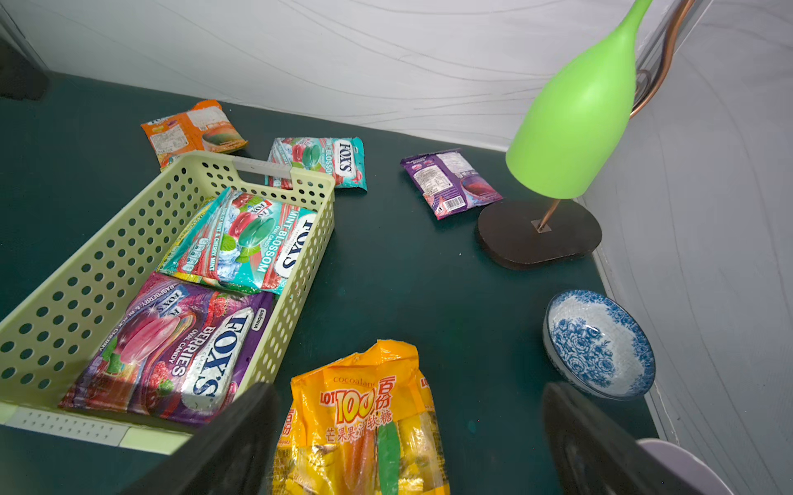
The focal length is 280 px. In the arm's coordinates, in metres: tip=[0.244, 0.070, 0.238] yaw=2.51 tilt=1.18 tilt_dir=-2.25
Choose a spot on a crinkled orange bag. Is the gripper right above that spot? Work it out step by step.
Crinkled orange bag: pixel (359, 442)
Going straight down, the gripper lands at: (380, 457)
Error right in the image: about -0.018 m
Error up in the image: about 0.009 m
Image right, in the arm's axes = (cos(yaw), sin(yaw)) = (cos(2.51), sin(2.51)) = (-0.807, 0.590)
Image up, in the arm's axes = (-sin(yaw), cos(yaw)) = (-0.590, -0.807)
Move = error right * image right + error up * image up = -0.018 * (-0.807, 0.590) + 0.009 * (-0.590, -0.807) = (0.009, -0.018) m
New position = tip + move = (0.244, 0.070) + (0.009, -0.018) = (0.253, 0.052) m
Distance to move = sqrt(0.009^2 + (-0.018)^2) = 0.02012 m
Lined up (within 0.02 m)? 0.02012 >= 0.02, so no
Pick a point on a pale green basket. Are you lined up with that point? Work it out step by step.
Pale green basket: pixel (89, 303)
Going straight down, the gripper lands at: (380, 457)
Error right in the image: about -0.304 m
Error up in the image: about 0.112 m
Image right, in the arm's axes = (cos(yaw), sin(yaw)) = (cos(2.51), sin(2.51)) = (-0.807, 0.590)
Image up, in the arm's axes = (-sin(yaw), cos(yaw)) = (-0.590, -0.807)
Move = error right * image right + error up * image up = -0.304 * (-0.807, 0.590) + 0.112 * (-0.590, -0.807) = (0.179, -0.270) m
New position = tip + move = (0.244, 0.070) + (0.179, -0.270) = (0.423, -0.200) m
Distance to move = sqrt(0.179^2 + (-0.270)^2) = 0.324 m
Lined up (within 0.02 m)? 0.324 >= 0.02, so no
